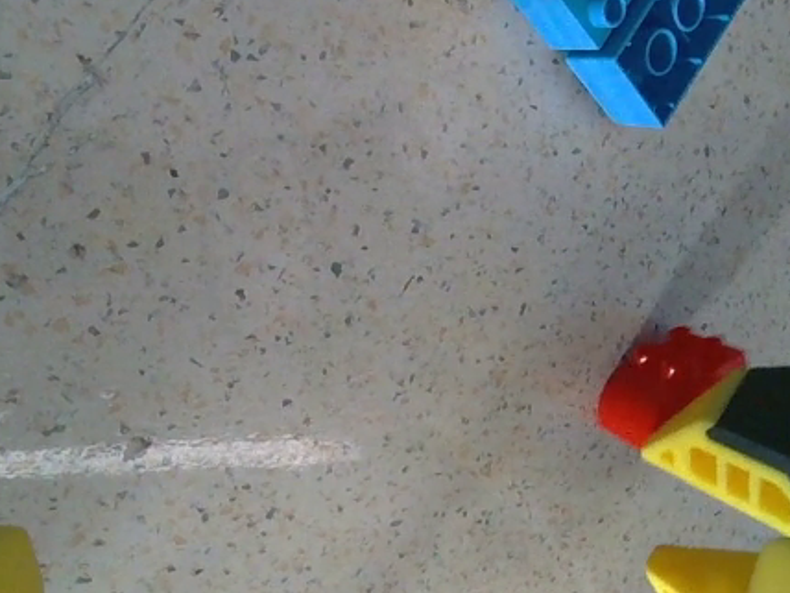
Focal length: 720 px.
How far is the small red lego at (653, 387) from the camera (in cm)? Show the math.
Actual size ≈ 5.3 cm
Opposite edges: (604, 430), (712, 337)
Size in pixels = sqrt((712 - 604)^2 + (430 - 337)^2) = 143 px
Depth = focal length * actual size / size in pixels = 720 * 5.3 / 143 = 26.7 cm
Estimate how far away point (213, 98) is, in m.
0.167
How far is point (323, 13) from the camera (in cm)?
17.5
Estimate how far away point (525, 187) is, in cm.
22.5
